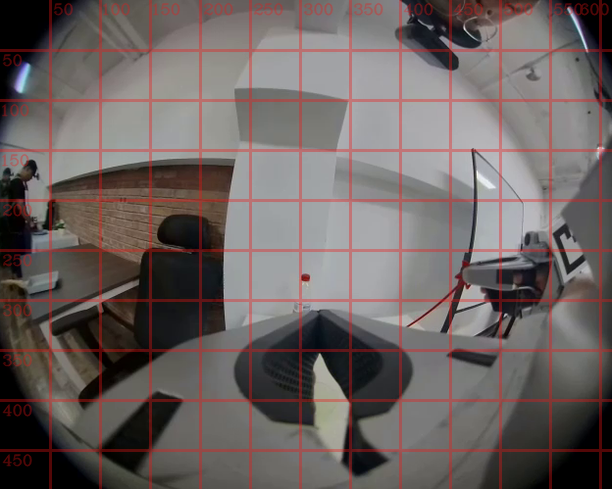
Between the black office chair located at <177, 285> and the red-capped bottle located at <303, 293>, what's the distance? ~60.1 cm
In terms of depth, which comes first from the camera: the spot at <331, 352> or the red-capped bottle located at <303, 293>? The spot at <331, 352>
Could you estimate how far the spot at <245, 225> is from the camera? ~54.0 cm
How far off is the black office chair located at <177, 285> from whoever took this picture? ~56.2 cm
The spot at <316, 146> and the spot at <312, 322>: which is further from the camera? The spot at <316, 146>
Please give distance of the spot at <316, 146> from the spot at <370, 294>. ~81.6 cm
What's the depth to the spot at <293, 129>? ~45.5 cm
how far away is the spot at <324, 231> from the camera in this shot ~55.4 cm
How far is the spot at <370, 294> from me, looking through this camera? ~81.0 cm
